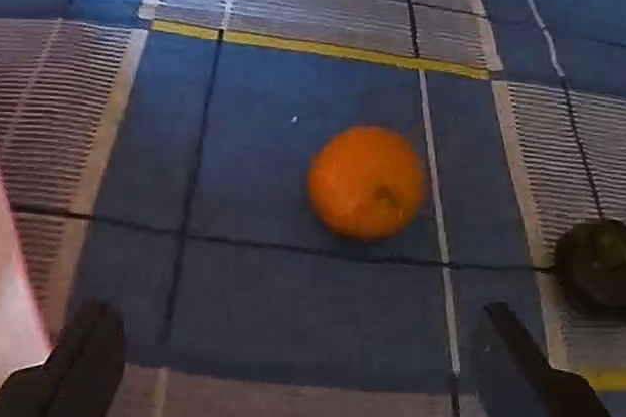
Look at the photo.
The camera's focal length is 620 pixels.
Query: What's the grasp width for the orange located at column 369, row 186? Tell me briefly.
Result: It measures about 1.6 inches.
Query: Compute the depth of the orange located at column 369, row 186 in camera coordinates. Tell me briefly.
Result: The depth is 7.9 inches.
